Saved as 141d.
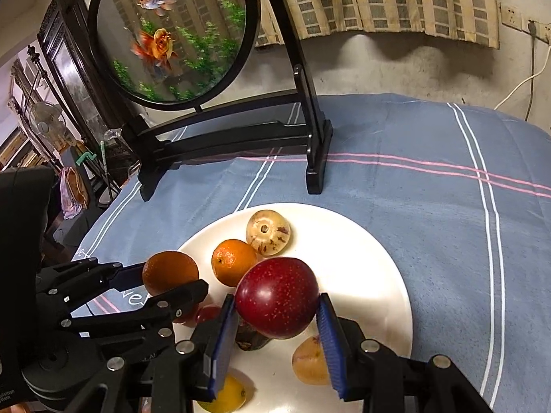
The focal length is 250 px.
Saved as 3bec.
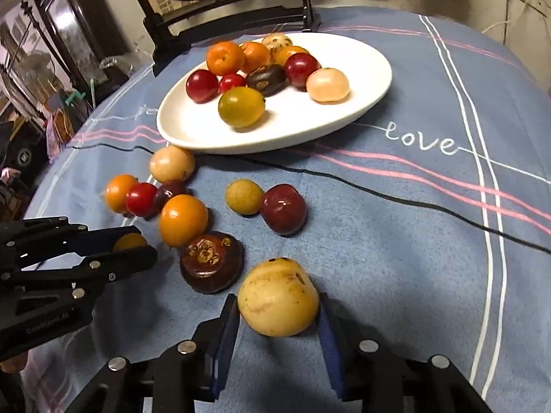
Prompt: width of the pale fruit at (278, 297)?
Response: about 34 millimeters

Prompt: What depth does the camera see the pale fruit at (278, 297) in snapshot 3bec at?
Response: about 98 millimeters

